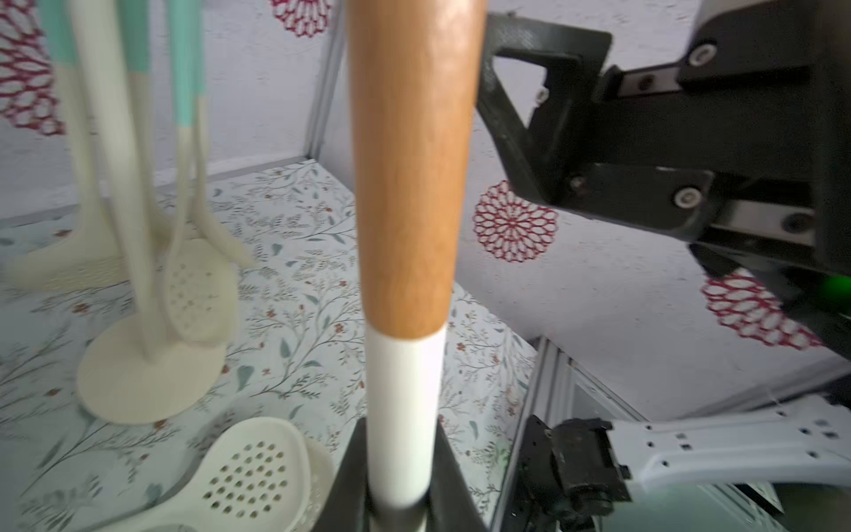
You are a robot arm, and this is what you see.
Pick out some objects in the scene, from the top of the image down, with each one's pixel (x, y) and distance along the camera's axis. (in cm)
cream utensil stand: [137, 371]; 33.6 cm
white slotted spoon: [255, 477]; 31.6 cm

